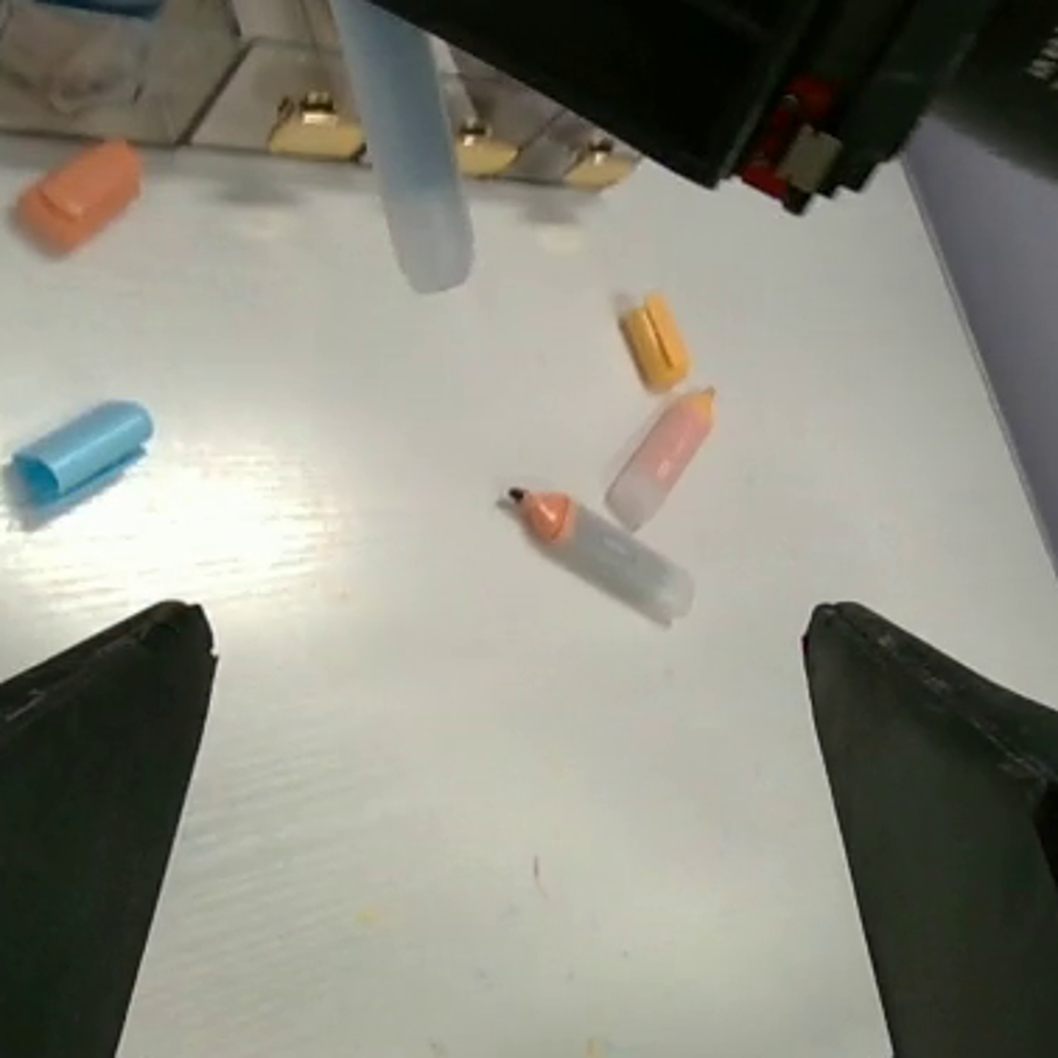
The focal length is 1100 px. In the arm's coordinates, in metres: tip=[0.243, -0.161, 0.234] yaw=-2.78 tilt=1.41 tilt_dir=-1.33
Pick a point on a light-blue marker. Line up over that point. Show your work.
Light-blue marker: pixel (393, 74)
Going straight down, the gripper lands at: (45, 850)
Offset right in the image ~ -0.020 m (measured in the arm's xy plane; from this camera angle, the point appears right of the landing spot)
Offset up in the image ~ 0.100 m
Image right, in the arm's axes = (cos(yaw), sin(yaw)) = (cos(-2.78), sin(-2.78)) = (-0.935, -0.354)
Image up, in the arm's axes = (-sin(yaw), cos(yaw)) = (0.354, -0.935)
Move = offset right * image right + offset up * image up = -0.020 * (-0.935, -0.354) + 0.100 * (0.354, -0.935) = (0.054, -0.086) m
New position = tip + move = (0.243, -0.161) + (0.054, -0.086) = (0.297, -0.247) m
Distance to move = sqrt(0.054**2 + (-0.086)**2) = 0.102 m
Lined up already (within 0.02 m)? 0.102 >= 0.02, so no
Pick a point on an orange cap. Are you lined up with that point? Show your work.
Orange cap: pixel (76, 200)
Going straight down, the gripper lands at: (45, 850)
Offset right in the image ~ -0.037 m (measured in the arm's xy plane; from this camera angle, the point appears right of the landing spot)
Offset up in the image ~ 0.203 m
Image right, in the arm's axes = (cos(yaw), sin(yaw)) = (cos(-2.78), sin(-2.78)) = (-0.935, -0.354)
Image up, in the arm's axes = (-sin(yaw), cos(yaw)) = (0.354, -0.935)
Move = offset right * image right + offset up * image up = -0.037 * (-0.935, -0.354) + 0.203 * (0.354, -0.935) = (0.106, -0.177) m
New position = tip + move = (0.243, -0.161) + (0.106, -0.177) = (0.349, -0.338) m
Distance to move = sqrt(0.106**2 + (-0.177)**2) = 0.206 m
Lined up (within 0.02 m)? 0.206 >= 0.02, so no
